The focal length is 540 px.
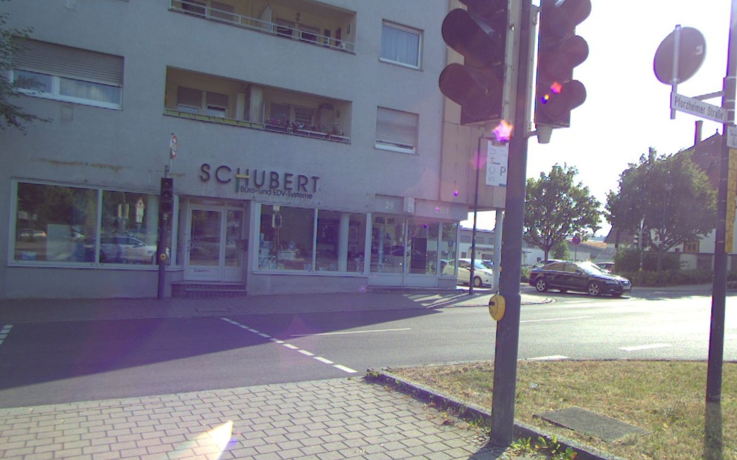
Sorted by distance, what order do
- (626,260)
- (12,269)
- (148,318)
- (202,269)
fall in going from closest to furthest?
(148,318), (12,269), (202,269), (626,260)

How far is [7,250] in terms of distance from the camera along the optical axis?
13666 mm

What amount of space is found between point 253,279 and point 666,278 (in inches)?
1156

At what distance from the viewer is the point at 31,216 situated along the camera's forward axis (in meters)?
18.8

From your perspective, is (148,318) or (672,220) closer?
(148,318)

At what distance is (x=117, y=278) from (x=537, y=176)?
27833 millimetres

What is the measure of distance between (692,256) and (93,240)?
42.2m

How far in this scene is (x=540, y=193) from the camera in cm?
3416

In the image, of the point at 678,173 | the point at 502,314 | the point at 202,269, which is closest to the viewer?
the point at 502,314

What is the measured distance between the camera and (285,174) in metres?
16.7

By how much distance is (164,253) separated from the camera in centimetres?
1559

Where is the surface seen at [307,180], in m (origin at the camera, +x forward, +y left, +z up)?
(16.97, 1.87, 1.46)

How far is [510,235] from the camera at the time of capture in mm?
4202

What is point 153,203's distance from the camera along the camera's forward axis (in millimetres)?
15446

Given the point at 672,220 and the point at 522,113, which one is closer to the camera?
the point at 522,113

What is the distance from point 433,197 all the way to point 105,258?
10.4 m

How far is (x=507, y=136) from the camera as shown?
4299mm

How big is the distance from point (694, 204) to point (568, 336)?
2966 centimetres

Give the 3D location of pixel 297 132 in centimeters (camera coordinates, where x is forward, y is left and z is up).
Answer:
(1686, 215, 286)

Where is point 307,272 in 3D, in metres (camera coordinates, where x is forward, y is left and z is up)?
(16.99, 1.88, -1.29)

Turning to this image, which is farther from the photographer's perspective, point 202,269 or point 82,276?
point 202,269

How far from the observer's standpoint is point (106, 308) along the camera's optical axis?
12.5 meters

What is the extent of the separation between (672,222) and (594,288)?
17.2 meters
